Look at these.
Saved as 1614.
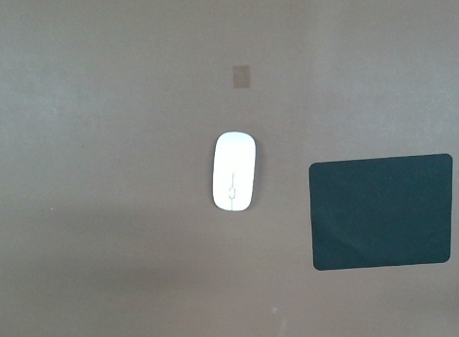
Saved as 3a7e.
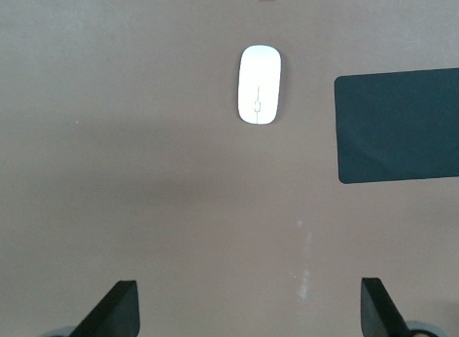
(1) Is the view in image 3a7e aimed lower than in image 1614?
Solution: yes
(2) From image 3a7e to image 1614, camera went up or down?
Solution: up
